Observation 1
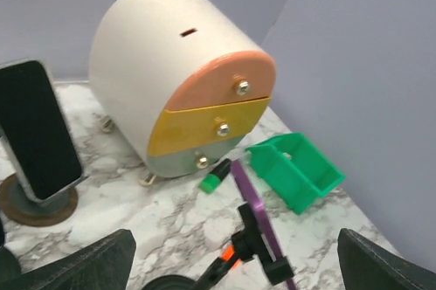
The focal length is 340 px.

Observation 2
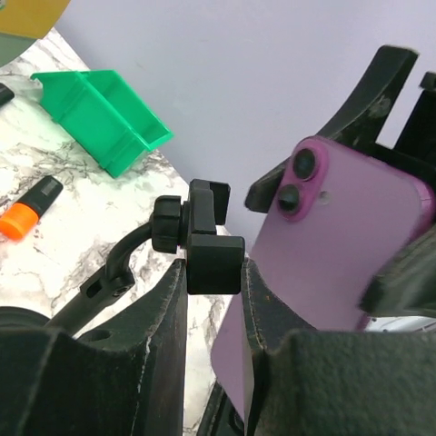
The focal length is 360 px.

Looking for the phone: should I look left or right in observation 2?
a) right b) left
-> a
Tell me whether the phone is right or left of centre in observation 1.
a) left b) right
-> a
